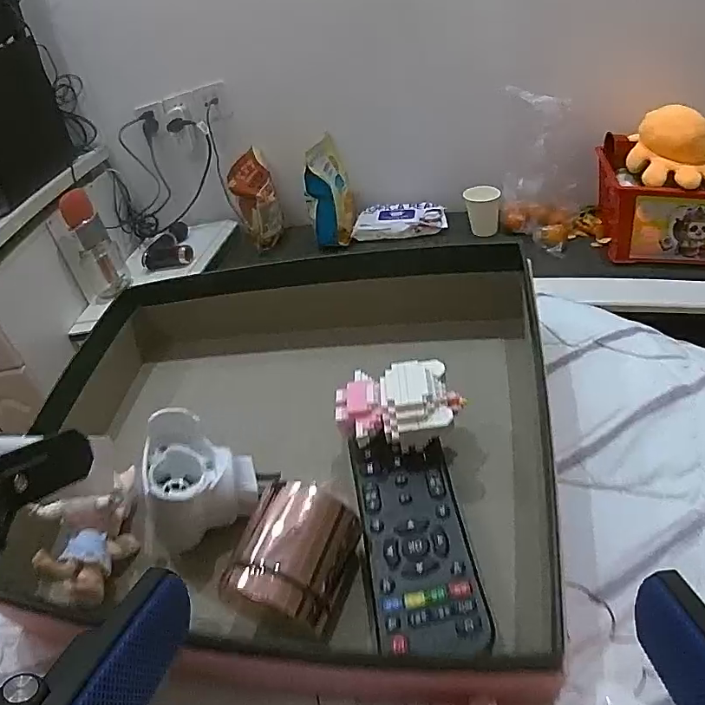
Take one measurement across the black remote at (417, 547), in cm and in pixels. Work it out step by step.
Real size ≈ 4.2 cm
Edge pixels: (367, 555), (468, 541)
Size in the image = √((468 − 367)² + (555 − 541)²) = 102 px
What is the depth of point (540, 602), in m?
0.21
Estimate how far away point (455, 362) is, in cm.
31.3
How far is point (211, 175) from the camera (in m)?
1.09
